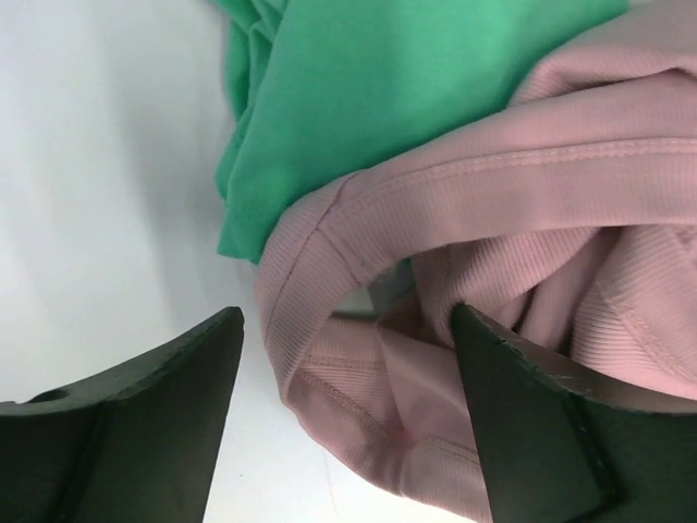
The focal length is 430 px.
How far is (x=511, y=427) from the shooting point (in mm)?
97

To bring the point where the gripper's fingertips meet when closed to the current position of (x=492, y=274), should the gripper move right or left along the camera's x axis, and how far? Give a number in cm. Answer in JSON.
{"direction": "right", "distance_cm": 4.7}

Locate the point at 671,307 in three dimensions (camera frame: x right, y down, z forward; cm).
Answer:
(9.2, 1.2, 12.1)

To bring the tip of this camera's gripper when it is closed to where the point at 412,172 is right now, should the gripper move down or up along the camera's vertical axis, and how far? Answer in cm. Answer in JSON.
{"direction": "up", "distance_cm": 4.6}

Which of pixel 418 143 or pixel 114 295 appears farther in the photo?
pixel 114 295

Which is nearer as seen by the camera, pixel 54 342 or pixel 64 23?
pixel 64 23

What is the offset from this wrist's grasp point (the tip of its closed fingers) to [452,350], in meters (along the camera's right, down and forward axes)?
(0.037, 0.013, 0.001)

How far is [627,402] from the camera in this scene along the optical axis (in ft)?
0.22

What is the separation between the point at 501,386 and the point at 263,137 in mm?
103

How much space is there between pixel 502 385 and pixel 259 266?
92 mm

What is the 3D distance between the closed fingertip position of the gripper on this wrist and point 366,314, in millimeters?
31

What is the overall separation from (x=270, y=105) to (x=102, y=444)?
10.4cm

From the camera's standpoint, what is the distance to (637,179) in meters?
0.12

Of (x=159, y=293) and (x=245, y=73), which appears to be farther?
(x=159, y=293)

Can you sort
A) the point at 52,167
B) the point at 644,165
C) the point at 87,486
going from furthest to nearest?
the point at 52,167, the point at 644,165, the point at 87,486

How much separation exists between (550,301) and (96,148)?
177 millimetres

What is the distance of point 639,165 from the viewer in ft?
0.38

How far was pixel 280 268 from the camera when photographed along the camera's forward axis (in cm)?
14.7

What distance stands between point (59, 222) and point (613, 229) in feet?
0.67

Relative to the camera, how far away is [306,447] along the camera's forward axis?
0.20 metres

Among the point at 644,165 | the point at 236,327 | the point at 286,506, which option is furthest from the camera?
the point at 286,506

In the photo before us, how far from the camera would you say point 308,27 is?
0.391ft

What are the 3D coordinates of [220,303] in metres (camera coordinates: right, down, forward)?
(-0.056, 0.016, 0.180)

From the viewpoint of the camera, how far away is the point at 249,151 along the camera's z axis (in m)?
0.14

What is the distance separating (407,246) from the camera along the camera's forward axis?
133 mm

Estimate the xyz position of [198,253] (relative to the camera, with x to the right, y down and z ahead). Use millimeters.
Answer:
(-63, -5, 175)
